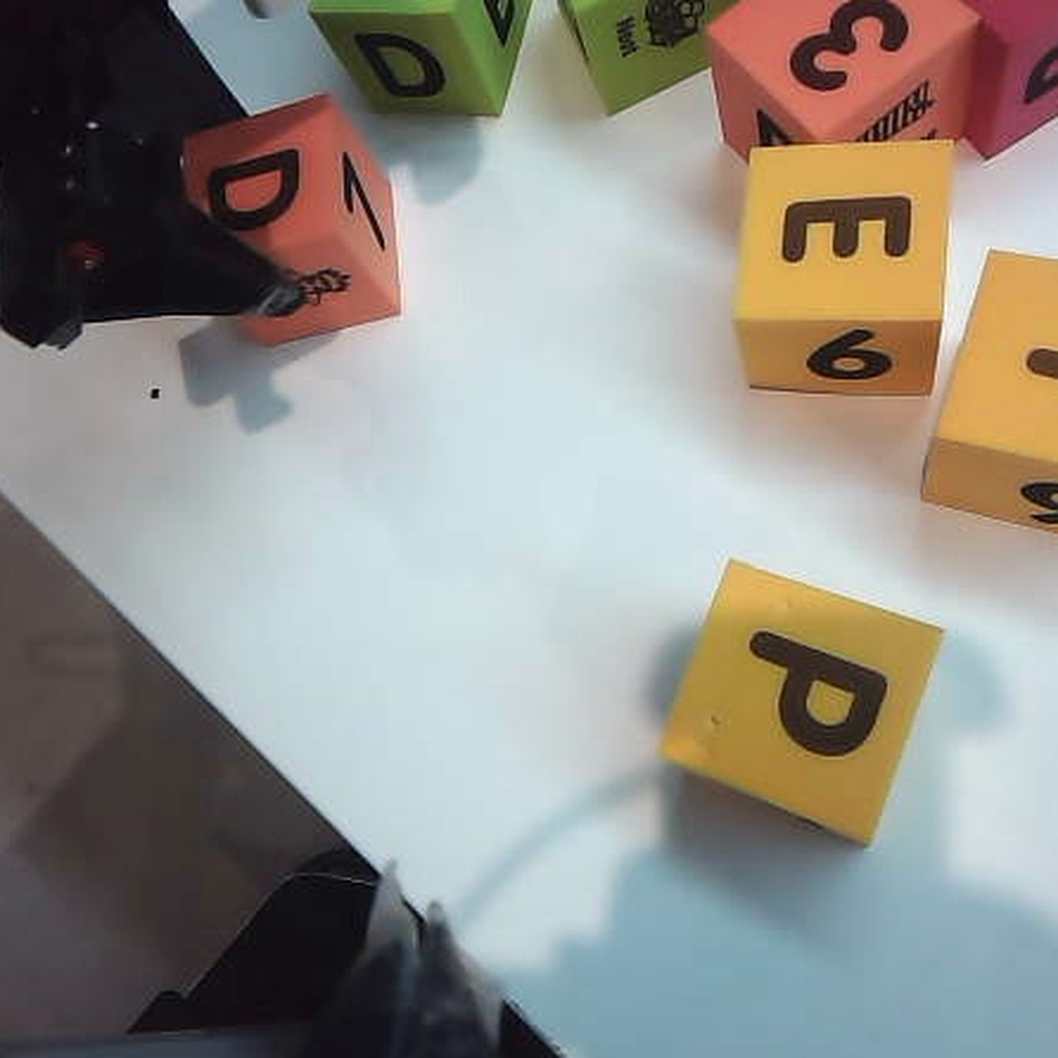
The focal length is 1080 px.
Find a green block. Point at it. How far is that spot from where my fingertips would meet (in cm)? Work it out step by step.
Where the fingertips would meet: at (415, 947), depth ≈ 9.6 cm
Green block: at (425, 39), depth ≈ 34.2 cm
Forward = object depth - fingertip depth = 34.2 - 9.6 = 24.6 cm
Right of the fingertips ≈ -2.0 cm
Down from the fingertips ≈ -19.2 cm
Distance = √(forward² + right² + down²) = √(24.6² + (-2.0)² + (-19.2)²) = 31.3 cm
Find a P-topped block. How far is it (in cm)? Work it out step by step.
Pixel: (805, 679)
Edge pixels: (691, 663), (906, 737)
Apparent size = √((906 - 691)² + (737 - 663)²) = 227 px
Physical size ≈ 4.9 cm
Depth = focal length · physical size / apparent size = 1080 · 4.9 / 227 = 23.3 cm
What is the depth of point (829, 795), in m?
0.24
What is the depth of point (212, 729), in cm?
118.5
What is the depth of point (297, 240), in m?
0.32
